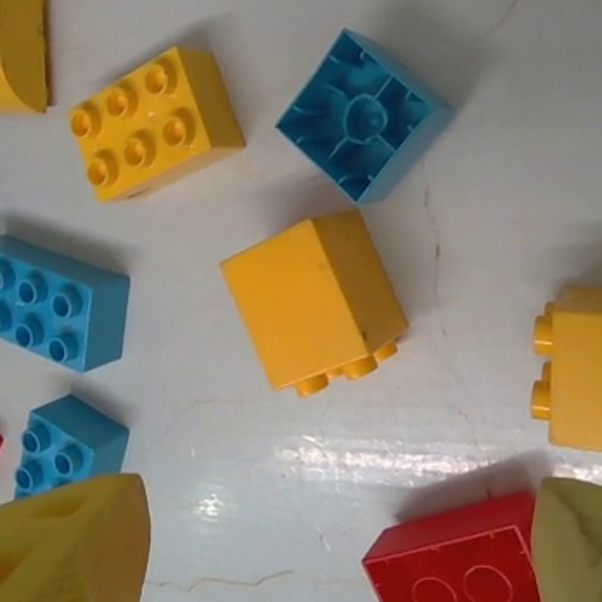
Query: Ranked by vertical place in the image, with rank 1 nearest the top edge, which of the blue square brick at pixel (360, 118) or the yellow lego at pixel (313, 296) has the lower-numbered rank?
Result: The blue square brick.
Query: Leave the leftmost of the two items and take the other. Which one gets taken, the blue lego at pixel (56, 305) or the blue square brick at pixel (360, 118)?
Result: The blue square brick.
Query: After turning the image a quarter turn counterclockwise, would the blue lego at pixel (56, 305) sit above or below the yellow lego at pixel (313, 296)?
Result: Below.
